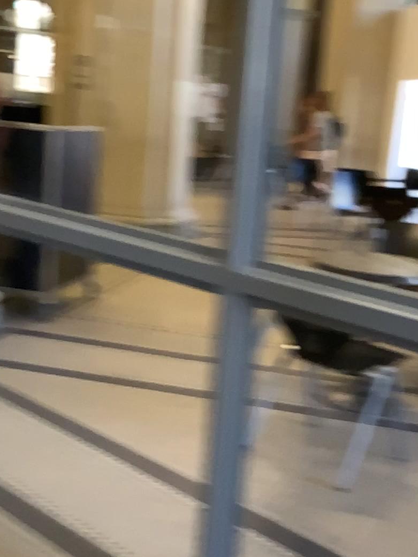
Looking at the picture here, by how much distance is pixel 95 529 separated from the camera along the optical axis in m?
2.91

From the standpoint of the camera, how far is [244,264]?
55.6 inches

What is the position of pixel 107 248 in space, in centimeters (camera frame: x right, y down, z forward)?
(-20, -6, 168)

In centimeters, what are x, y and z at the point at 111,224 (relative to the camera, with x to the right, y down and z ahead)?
(-19, -10, 169)

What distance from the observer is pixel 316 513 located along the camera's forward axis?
10.2 ft

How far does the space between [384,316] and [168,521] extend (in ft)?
6.43

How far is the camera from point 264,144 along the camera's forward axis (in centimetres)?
137

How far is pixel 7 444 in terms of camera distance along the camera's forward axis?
3537mm

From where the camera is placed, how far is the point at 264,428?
3.89 m

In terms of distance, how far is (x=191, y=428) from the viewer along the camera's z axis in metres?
3.80

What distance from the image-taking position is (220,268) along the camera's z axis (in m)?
1.46

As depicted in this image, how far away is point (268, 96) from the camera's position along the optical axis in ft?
4.46

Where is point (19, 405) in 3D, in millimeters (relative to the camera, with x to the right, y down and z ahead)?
(-863, 577, 3981)
